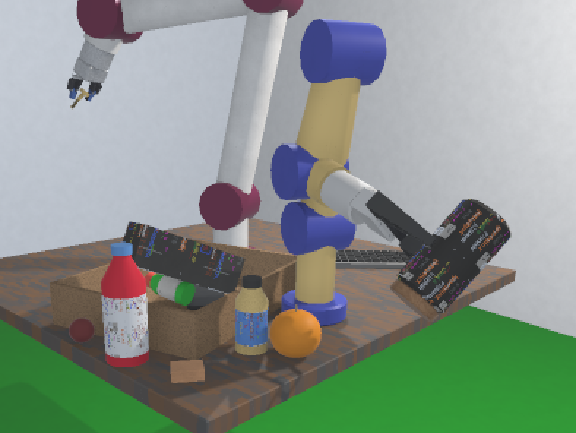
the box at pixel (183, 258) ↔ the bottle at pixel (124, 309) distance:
200 millimeters.
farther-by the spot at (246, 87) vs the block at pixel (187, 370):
488 millimeters.
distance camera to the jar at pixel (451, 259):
726 millimeters.
